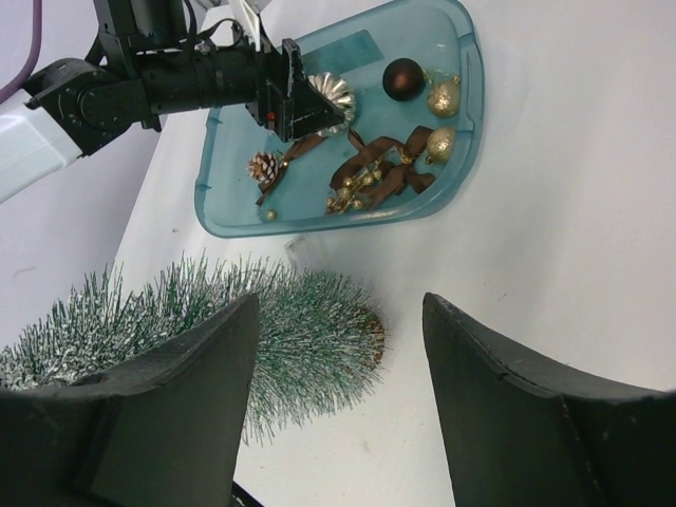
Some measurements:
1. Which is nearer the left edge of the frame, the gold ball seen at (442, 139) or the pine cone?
The pine cone.
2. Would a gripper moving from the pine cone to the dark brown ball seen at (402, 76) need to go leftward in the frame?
No.
